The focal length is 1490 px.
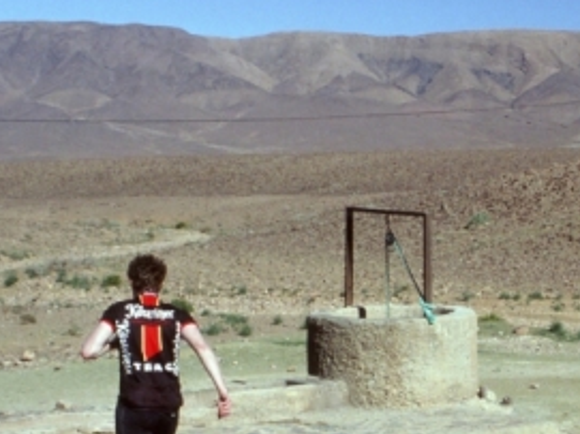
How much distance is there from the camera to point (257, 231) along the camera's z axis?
42.5 metres

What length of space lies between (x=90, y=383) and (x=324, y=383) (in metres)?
3.58

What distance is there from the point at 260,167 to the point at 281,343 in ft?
183

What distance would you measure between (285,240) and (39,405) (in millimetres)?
26323

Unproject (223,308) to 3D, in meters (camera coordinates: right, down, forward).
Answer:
(-1.13, 1.58, 25.64)

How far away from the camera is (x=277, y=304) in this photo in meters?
26.5

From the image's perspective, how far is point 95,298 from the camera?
26.9 meters

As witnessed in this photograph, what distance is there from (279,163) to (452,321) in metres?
63.7

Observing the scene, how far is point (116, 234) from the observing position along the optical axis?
45080 millimetres

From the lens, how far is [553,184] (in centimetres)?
4133

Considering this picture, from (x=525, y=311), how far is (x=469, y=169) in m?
35.6

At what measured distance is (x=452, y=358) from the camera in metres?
12.0

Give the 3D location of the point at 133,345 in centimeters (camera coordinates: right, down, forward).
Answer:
(-73, 61, 711)

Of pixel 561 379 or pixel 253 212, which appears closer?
pixel 561 379

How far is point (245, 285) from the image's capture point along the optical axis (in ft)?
101

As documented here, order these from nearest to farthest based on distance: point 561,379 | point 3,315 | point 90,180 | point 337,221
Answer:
point 561,379 < point 3,315 < point 337,221 < point 90,180

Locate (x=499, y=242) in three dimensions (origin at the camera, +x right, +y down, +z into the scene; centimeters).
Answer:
(505, 60, 3566)

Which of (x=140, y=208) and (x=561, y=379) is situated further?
(x=140, y=208)

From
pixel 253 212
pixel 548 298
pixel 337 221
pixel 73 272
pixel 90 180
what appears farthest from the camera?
pixel 90 180

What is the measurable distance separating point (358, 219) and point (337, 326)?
30204 mm

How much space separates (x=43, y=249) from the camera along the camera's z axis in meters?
39.3

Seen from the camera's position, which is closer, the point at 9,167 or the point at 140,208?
the point at 140,208

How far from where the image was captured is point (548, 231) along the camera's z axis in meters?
35.9
